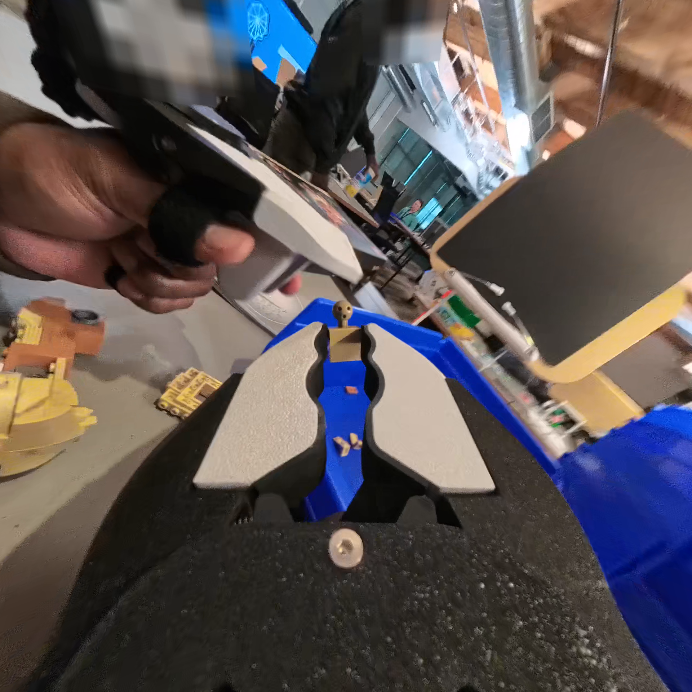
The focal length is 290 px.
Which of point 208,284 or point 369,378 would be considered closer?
point 369,378

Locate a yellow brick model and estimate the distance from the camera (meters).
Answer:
(37, 415), 0.116 meters

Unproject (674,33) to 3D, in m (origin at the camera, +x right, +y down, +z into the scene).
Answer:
(2.632, -2.505, 2.329)

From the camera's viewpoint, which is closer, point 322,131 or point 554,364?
point 554,364

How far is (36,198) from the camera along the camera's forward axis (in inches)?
4.74

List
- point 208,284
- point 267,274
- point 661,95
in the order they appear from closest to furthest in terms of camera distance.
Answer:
point 267,274, point 208,284, point 661,95

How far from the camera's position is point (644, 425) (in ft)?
1.15

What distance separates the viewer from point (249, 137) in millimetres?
2018

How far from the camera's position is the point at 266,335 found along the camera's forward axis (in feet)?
1.04

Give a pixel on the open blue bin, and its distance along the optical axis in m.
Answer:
[464,362], 0.408 m

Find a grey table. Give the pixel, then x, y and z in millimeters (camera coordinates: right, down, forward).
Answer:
(112, 412), at (-138, 39, 172)

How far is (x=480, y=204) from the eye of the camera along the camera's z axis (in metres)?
0.54

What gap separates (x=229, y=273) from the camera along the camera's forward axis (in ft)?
0.47

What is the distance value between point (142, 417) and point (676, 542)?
34.0cm

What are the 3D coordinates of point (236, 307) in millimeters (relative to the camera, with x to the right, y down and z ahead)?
(-119, -41, 314)

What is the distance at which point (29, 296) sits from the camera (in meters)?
0.18

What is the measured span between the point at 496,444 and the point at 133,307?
26.4cm

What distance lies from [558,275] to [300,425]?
1.858ft

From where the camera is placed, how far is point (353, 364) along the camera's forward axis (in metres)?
0.32

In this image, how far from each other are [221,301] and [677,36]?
420.2 cm
